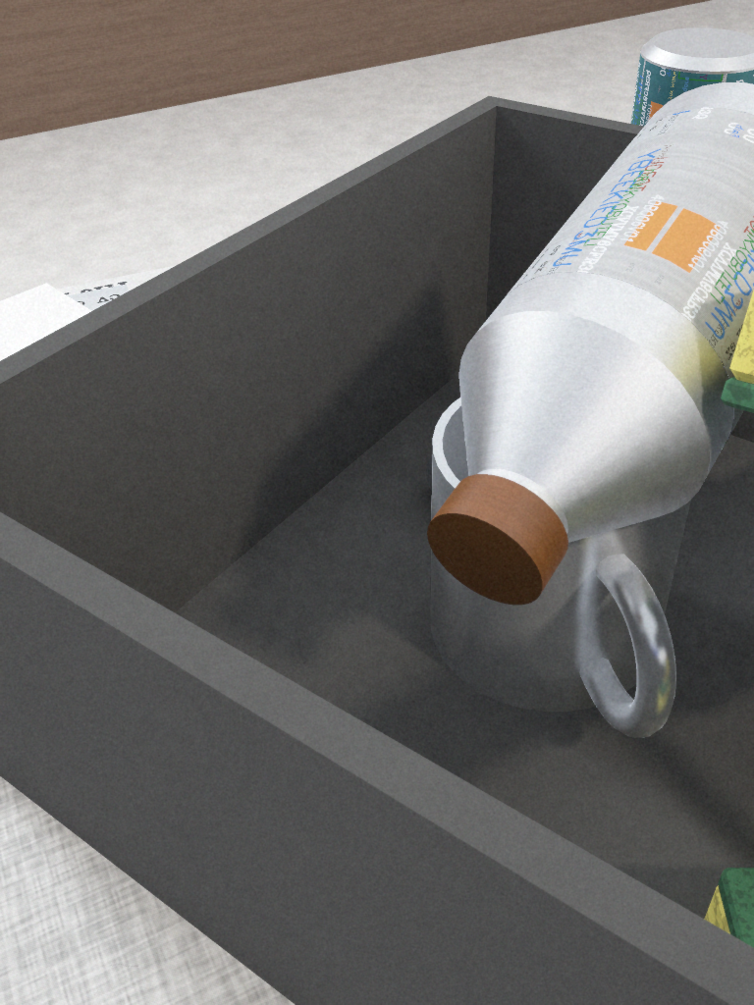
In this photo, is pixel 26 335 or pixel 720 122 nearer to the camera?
pixel 720 122

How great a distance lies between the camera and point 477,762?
29.9 centimetres

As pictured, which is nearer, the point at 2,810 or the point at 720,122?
the point at 720,122

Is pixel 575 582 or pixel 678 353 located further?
pixel 575 582

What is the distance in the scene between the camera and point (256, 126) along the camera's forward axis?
2.958 metres

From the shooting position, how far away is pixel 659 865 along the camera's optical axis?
10.71 inches

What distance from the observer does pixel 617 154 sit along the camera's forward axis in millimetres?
385

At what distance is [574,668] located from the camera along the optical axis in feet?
0.983

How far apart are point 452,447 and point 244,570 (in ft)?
0.326

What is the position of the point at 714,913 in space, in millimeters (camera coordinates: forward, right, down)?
(240, 82, 100)

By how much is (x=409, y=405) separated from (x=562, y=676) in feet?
0.565

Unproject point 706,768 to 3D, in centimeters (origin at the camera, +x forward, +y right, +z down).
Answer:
(29.5, 9.9, 8.0)

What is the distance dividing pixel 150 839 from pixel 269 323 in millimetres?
171

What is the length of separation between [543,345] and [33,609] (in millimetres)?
127

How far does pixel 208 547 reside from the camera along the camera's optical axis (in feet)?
1.158

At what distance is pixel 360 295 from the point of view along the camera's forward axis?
374 millimetres

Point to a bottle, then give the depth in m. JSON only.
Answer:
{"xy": [610, 354], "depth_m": 0.221}

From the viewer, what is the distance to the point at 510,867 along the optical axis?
147mm
